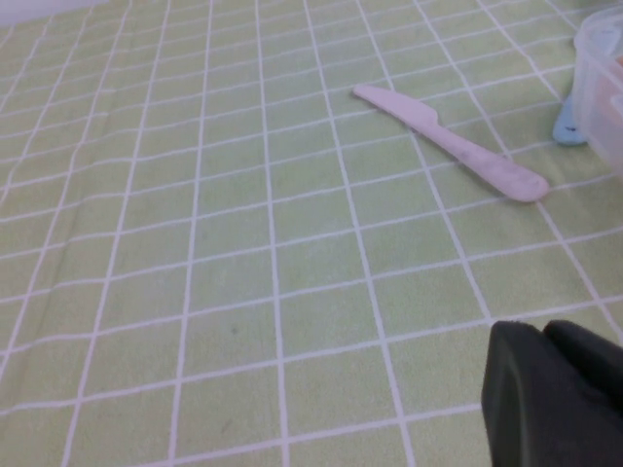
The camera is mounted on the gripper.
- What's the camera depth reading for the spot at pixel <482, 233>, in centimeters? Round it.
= 31
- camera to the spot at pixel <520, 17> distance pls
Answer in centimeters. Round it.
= 49
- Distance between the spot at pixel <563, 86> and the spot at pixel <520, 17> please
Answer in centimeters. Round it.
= 12
